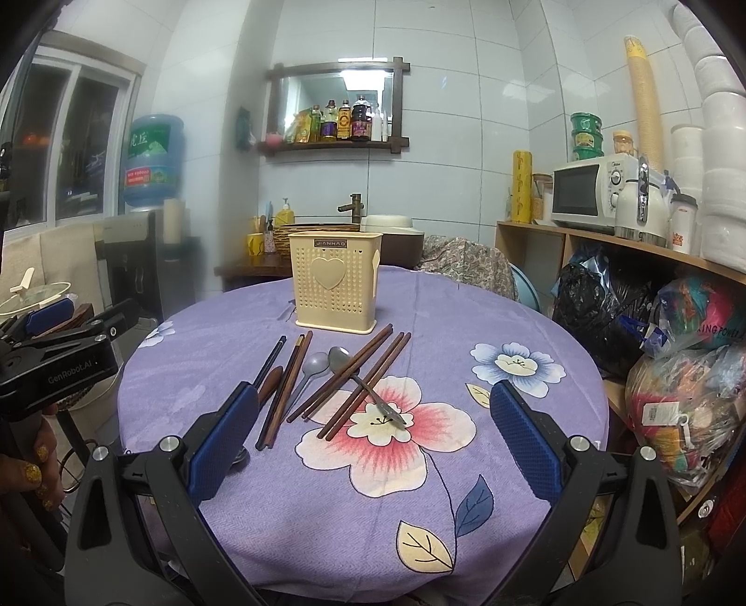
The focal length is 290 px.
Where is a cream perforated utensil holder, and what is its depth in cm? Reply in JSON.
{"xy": [334, 283], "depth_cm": 43.7}
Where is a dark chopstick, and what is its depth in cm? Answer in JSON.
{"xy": [268, 361], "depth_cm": 35.0}
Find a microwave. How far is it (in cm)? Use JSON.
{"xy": [591, 191], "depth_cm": 71.3}
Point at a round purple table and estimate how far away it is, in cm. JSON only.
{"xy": [466, 327], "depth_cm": 48.3}
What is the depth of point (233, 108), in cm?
95.3
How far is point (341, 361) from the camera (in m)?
0.35
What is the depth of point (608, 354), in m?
0.57
